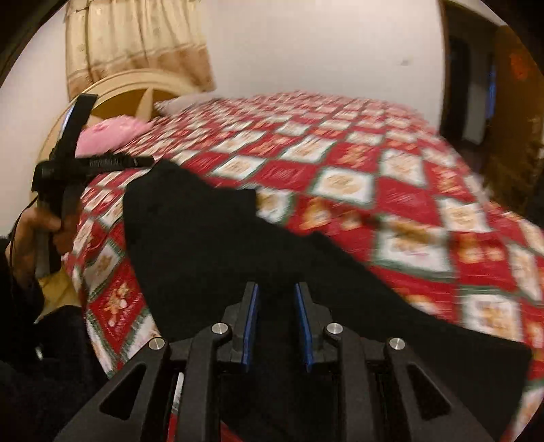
The camera sees the surface at column 165, row 141 at a depth of 65 centimeters.
The surface at column 318, row 305 has a depth from the camera of 10 centimeters.
Taking depth into account, the surface at column 238, row 388 and the surface at column 114, row 350 are 14 centimeters apart.
The photo places the surface at column 114, row 350 at a depth of 14 centimeters.
